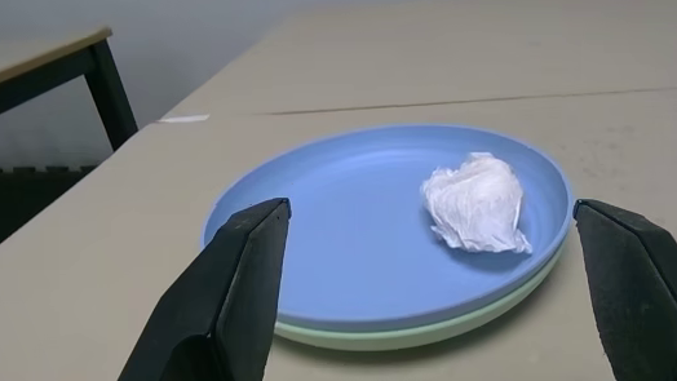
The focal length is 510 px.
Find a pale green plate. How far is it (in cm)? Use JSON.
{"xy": [403, 339], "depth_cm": 20.3}
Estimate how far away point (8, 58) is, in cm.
98.8
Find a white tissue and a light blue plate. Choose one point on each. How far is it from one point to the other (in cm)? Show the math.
White tissue: pixel (472, 200), depth ≈ 24.8 cm
Light blue plate: pixel (368, 267), depth ≈ 26.6 cm
Difference across the image ≈ 6.2 cm
Depth difference = 26.6 − 24.8 = 1.8 cm
Distance = √(difference across the image² + depth difference²) = √(6.2² + 1.8²) = 6.5 cm
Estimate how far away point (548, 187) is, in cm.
27.7
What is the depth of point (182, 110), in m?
0.58
